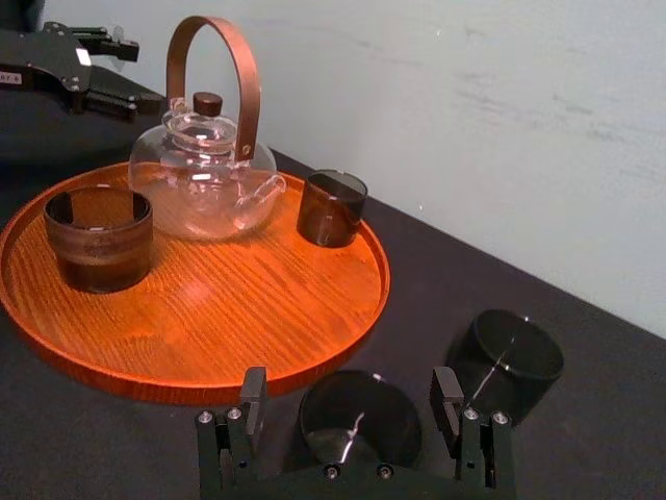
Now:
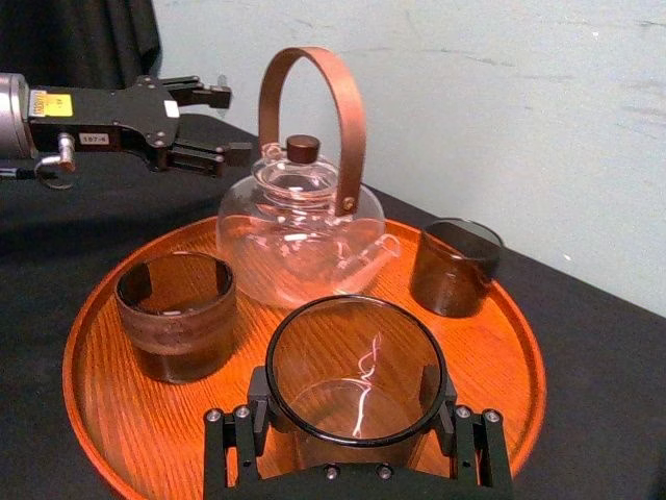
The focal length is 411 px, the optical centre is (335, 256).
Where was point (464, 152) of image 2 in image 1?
[344, 119]
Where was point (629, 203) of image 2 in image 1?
[459, 165]
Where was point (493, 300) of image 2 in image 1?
[361, 235]
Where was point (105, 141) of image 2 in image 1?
[18, 80]
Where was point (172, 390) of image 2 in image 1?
[97, 297]
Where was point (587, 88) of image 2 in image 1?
[432, 74]
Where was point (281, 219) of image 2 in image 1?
[189, 161]
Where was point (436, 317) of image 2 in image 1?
[317, 247]
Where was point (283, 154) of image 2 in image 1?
[189, 108]
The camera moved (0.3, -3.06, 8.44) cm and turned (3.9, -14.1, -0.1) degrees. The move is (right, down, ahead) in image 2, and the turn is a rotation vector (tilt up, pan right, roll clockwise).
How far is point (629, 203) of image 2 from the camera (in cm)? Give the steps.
Match in image 1: (459, 165)
Lens distortion: small
Corrected for the turn = (459, 165) rotated by (-3.9, 14.1, 0.1) degrees = (578, 186)
Parallax in x = 578 − 629 = -51 px
Pixels from centre = 578 − 335 = 243 px
Depth = (focal length × move right − pixels from centre × move ahead) ÷ parallax = (411 × 0.3 − 243 × 8.44) ÷ (-51) = (123.3 − 2050.92) ÷ (-51) = -1927.62 ÷ (-51) = 37.8 cm
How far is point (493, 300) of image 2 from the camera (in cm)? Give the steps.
Match in image 1: (361, 235)
Lens distortion: small
Corrected for the turn = (361, 235) rotated by (-3.9, 14.1, 0.1) degrees = (466, 263)
Parallax in y = 263 − 300 = -37 px
Pixels from centre = 263 − 256 = 7 px
Depth = (focal length × move down − pixels from centre × move ahead) ÷ parallax = (411 × (-3.06) − 7 × 8.44) ÷ (-37) = (-1257.66 − 59.08) ÷ (-37) = -1316.74 ÷ (-37) = 35.6 cm
